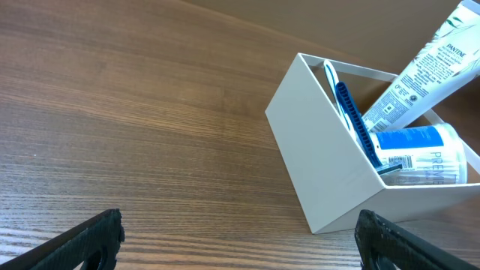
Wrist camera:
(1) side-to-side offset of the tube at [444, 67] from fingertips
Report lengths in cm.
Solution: 23.0 cm to the right
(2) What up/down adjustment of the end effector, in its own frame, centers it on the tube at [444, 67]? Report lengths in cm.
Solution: 2.2 cm up
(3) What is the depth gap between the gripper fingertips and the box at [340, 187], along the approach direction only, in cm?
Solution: 10.8 cm
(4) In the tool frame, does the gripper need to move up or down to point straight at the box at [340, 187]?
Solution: down
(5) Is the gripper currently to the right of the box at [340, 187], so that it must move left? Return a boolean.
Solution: false
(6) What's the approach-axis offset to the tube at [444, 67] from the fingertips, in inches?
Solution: 8.2 in
